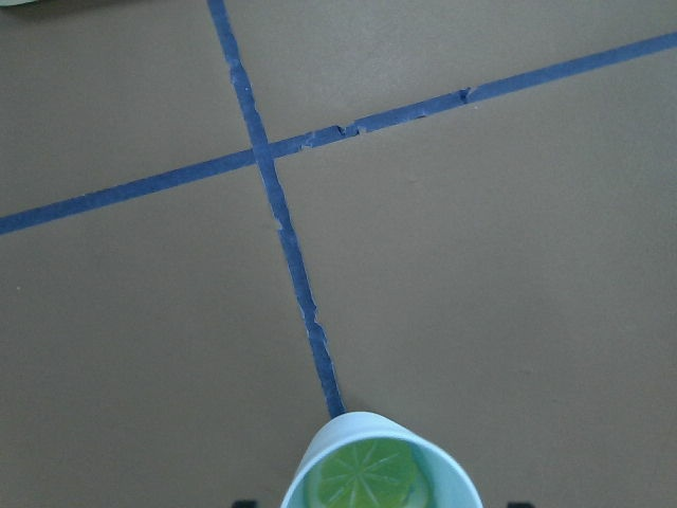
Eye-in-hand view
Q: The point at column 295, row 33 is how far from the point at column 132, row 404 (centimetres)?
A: 23.7 cm
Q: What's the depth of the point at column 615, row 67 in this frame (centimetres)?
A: 30.7 cm
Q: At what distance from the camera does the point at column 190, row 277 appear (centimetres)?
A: 27.5 cm
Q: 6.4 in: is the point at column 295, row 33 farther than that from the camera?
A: yes
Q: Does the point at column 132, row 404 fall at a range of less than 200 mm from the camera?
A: no
